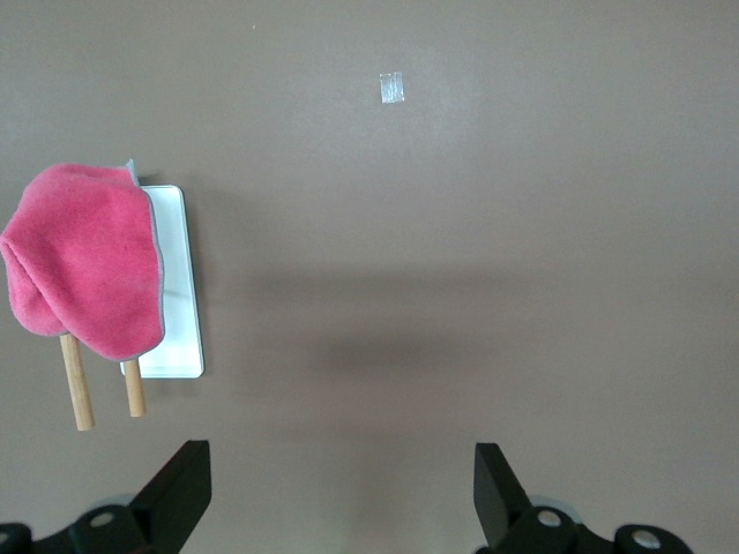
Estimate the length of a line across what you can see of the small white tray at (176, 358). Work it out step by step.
True size ≈ 24.1 cm
Edge pixels: (171, 185), (171, 377)
Size in the image = 377 - 185 = 192 px
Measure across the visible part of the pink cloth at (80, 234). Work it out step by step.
True size ≈ 17.0 cm
Edge pixels: (79, 165), (83, 341)
Size in the image = √((83 - 79)² + (341 - 165)²) = 176 px
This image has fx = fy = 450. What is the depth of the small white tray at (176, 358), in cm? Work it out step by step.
Distance from the camera = focal length · true size / size in the image = 450 · 24.1 / 192 = 56.5 cm
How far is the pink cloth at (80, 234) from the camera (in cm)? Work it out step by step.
Distance from the camera = focal length · true size / size in the image = 450 · 17.0 / 176 = 43.5 cm
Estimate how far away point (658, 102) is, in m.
0.472
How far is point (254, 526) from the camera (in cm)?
61.9
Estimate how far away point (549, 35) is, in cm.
46.4
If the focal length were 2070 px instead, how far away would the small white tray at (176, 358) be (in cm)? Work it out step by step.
Distance from the camera = focal length · true size / size in the image = 2070 · 24.1 / 192 = 259.8 cm
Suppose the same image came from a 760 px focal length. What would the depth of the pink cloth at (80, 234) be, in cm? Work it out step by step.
Distance from the camera = focal length · true size / size in the image = 760 · 17.0 / 176 = 73.4 cm
